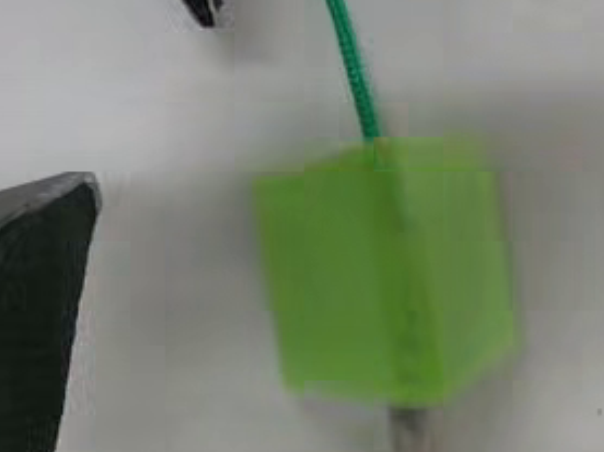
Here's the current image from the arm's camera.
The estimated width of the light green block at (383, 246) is 31mm.
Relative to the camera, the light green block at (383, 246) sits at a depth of 94mm.
